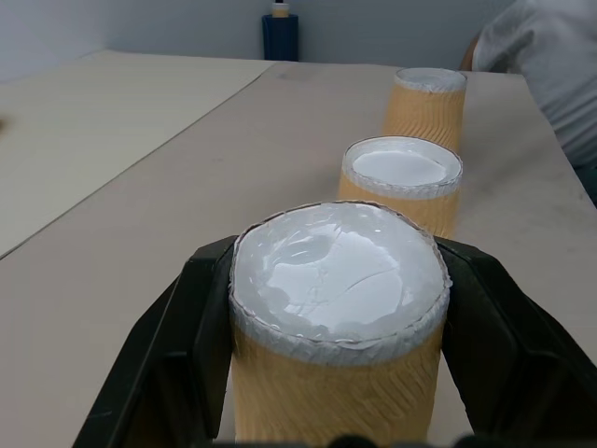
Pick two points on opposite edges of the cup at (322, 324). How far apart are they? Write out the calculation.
Real span: about 4.4 cm
Opposite edges: (233, 324), (442, 324)
Apparent span = 442 - 233 = 209 px
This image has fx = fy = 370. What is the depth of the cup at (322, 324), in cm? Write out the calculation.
Depth = focal length * real span / apparent span = 370 * 4.4 / 209 = 7.8 cm
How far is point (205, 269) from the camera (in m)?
0.079
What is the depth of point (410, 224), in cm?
9.2
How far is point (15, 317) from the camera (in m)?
0.202
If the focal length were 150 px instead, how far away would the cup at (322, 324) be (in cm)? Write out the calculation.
Depth = focal length * real span / apparent span = 150 * 4.4 / 209 = 3.2 cm
